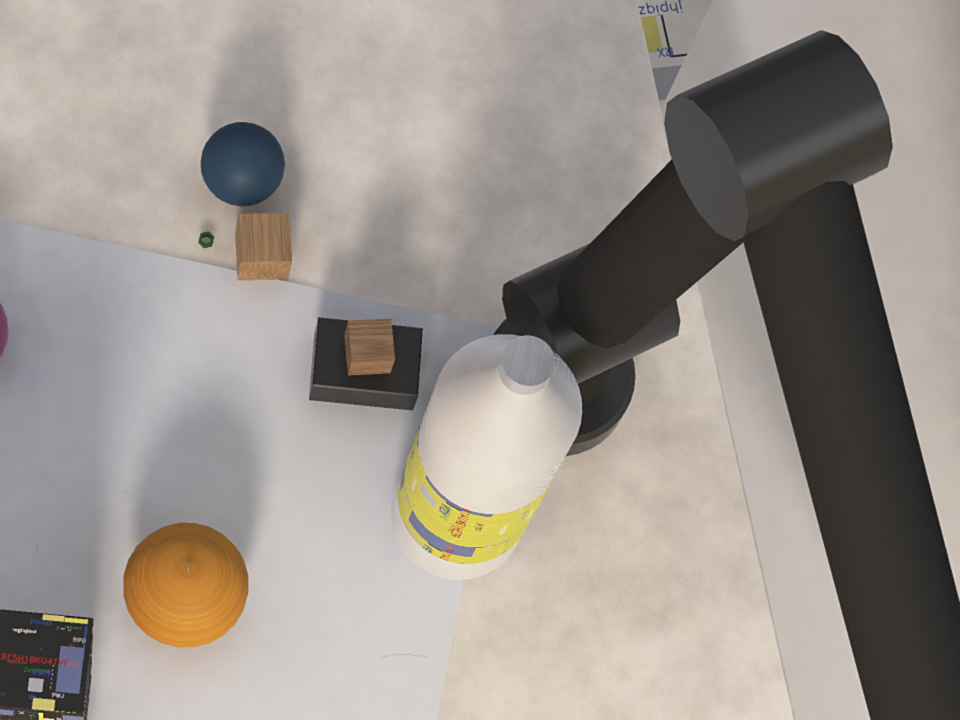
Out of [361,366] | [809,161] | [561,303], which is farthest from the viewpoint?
[361,366]

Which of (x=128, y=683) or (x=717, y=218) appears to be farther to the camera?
(x=128, y=683)

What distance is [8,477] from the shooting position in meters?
1.852

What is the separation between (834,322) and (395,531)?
53.4cm

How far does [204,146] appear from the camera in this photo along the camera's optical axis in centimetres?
191.3

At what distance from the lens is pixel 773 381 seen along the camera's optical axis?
219.3 centimetres

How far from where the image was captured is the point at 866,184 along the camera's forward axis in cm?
192.1

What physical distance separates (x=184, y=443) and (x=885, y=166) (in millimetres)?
627

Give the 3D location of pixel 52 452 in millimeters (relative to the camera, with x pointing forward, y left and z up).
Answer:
(1861, 279, -60)

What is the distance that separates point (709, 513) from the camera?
1911 millimetres

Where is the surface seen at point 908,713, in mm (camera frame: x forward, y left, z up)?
(1457, -219, -181)

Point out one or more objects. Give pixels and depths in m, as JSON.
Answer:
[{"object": "cube", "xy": [263, 246], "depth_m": 1.892}]

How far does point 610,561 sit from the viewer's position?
1891 millimetres

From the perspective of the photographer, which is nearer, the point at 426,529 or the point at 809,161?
the point at 809,161

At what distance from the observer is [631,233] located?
5.171 ft

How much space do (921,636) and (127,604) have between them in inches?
22.25

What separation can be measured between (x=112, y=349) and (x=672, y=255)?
1.617 feet

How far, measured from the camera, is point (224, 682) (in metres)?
1.827
